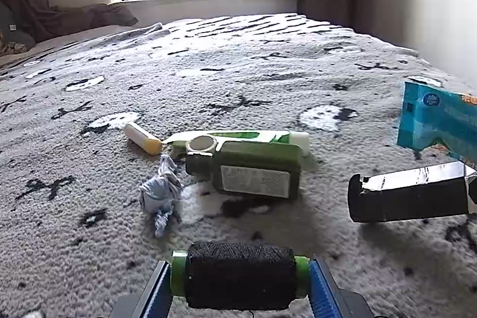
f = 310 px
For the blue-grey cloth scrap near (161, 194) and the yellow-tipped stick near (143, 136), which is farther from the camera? the yellow-tipped stick
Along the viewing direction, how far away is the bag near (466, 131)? about 13.7 cm
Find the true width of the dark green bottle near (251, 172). about 4.8 cm
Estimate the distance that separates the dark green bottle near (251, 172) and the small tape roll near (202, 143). about 8.2 cm
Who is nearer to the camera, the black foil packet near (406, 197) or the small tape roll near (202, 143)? the black foil packet
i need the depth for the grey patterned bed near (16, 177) about 33.3 cm
